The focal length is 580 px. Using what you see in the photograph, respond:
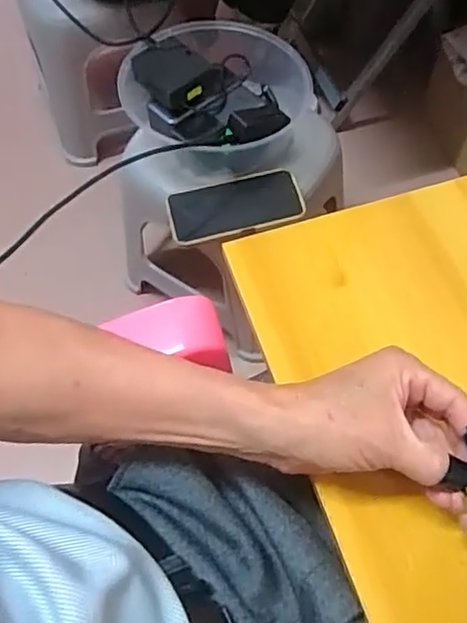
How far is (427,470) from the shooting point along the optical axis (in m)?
0.314

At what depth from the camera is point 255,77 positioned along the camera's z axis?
82.8cm

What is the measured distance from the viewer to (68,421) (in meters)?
0.369

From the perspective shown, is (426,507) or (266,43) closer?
(426,507)

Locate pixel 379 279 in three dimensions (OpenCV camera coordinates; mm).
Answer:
(117, -26, 443)

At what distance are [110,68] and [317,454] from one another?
0.892 meters

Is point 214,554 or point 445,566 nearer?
point 445,566

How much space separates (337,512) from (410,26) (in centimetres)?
96.7

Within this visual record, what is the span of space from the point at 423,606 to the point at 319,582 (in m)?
0.063

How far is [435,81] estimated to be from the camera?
45.22 inches

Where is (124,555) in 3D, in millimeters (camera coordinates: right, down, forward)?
(-56, 131, 333)

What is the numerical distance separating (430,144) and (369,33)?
342mm

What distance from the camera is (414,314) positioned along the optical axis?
0.436 meters

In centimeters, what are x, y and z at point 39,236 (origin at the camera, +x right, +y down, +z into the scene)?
(-37.9, -15.7, 122.4)

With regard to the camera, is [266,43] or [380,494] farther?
[266,43]

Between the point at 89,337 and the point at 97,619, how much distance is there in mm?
156

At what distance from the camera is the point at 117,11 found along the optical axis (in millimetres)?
982

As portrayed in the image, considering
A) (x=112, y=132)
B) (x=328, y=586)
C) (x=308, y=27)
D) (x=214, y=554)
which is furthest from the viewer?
(x=308, y=27)

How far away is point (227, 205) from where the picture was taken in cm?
79.5

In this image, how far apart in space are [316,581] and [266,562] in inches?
1.96

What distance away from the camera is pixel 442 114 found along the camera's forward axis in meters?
1.198

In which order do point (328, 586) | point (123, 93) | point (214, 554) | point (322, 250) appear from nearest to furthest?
point (328, 586), point (214, 554), point (322, 250), point (123, 93)

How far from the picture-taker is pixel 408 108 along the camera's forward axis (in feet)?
3.955
